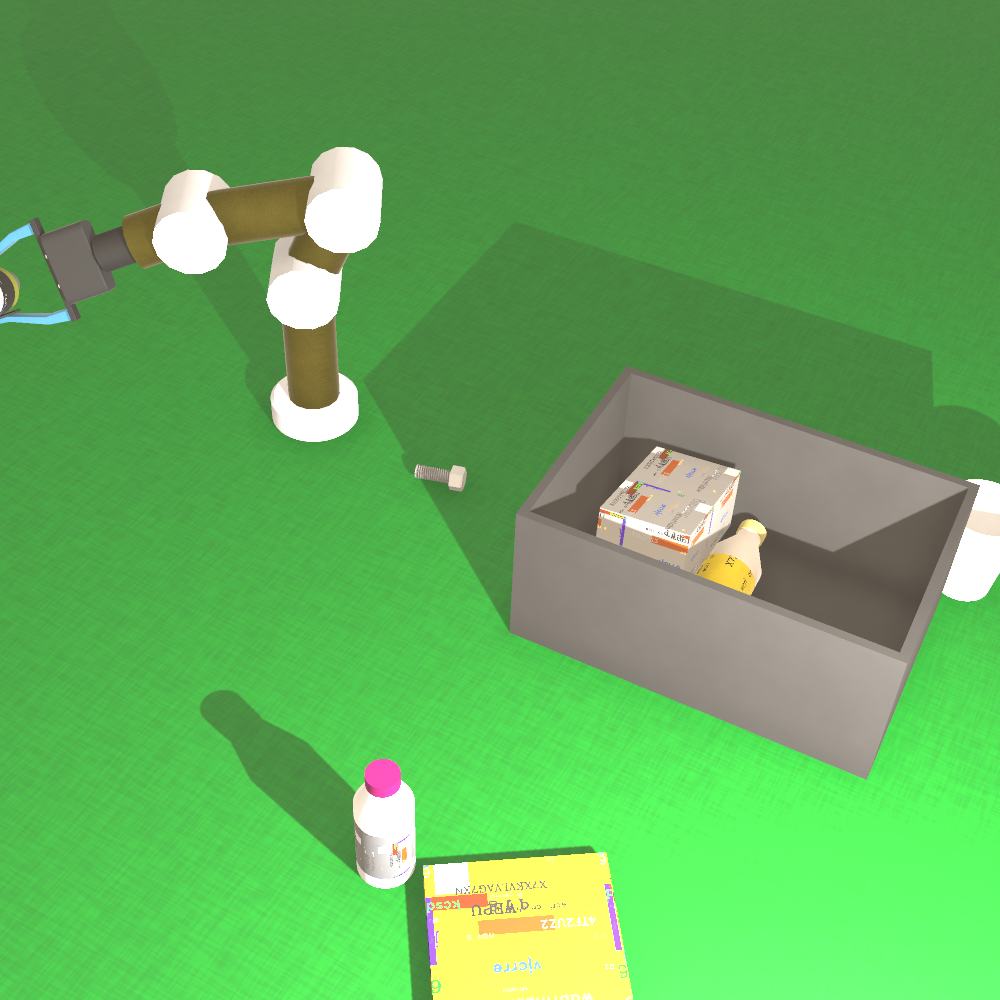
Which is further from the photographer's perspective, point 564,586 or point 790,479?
point 790,479

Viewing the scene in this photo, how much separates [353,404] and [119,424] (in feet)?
0.91

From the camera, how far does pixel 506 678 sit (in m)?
1.44

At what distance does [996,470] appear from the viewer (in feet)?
5.54

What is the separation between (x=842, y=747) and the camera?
134.9cm

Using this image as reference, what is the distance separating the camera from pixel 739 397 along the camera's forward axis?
5.810 ft

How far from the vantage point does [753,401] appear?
176.6 centimetres

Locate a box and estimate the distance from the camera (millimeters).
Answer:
(671, 508), 1430 millimeters

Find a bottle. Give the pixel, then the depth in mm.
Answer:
(384, 826), 1197 mm

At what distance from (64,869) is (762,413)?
2.636 ft

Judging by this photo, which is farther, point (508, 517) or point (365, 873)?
point (508, 517)

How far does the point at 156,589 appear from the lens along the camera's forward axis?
4.950 ft

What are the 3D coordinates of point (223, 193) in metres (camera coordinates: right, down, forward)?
(-0.292, -0.324, 1.521)

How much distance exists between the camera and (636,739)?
4.550ft

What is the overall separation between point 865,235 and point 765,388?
399 mm

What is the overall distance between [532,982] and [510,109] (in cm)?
149.4

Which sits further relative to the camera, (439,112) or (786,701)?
(439,112)

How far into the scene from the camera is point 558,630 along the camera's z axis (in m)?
1.44

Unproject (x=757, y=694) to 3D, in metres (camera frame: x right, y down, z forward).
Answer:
(0.243, 0.184, 1.360)
